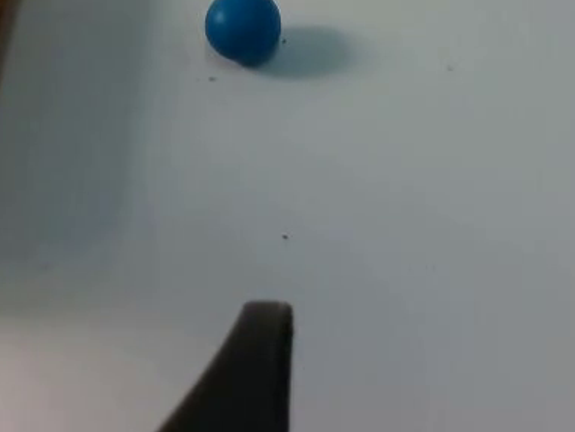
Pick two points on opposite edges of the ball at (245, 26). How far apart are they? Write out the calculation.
True span ~ 4.1 cm
Edge pixels: (206, 26), (279, 26)
Span in pixels = 279 - 206 = 73 px
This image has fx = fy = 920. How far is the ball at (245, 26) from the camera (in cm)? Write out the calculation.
Distance from the camera = focal length * true span / span in pixels = 920 * 4.1 / 73 = 51.7 cm
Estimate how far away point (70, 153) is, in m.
0.50
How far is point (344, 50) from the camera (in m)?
0.54
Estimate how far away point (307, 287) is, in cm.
43.5
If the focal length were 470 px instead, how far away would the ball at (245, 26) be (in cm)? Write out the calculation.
Distance from the camera = focal length * true span / span in pixels = 470 * 4.1 / 73 = 26.4 cm
